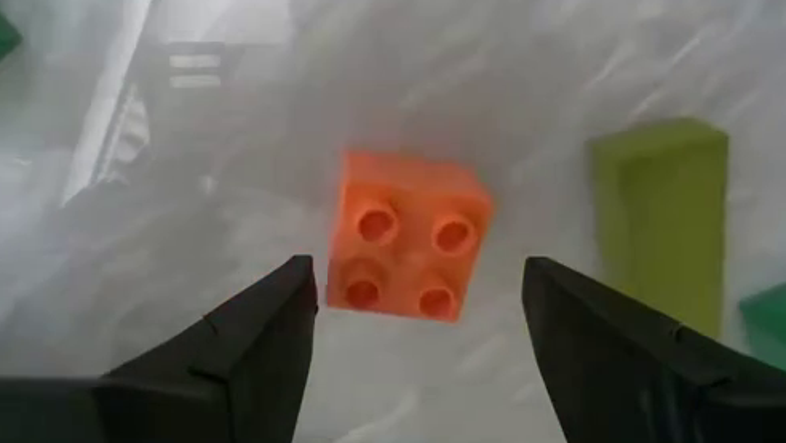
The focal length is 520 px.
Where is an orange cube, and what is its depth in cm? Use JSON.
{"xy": [406, 237], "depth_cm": 10.7}
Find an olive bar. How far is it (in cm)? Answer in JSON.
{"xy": [660, 213], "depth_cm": 11.5}
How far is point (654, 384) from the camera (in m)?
0.06
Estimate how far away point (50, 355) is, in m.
0.14
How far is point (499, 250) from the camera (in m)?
0.14
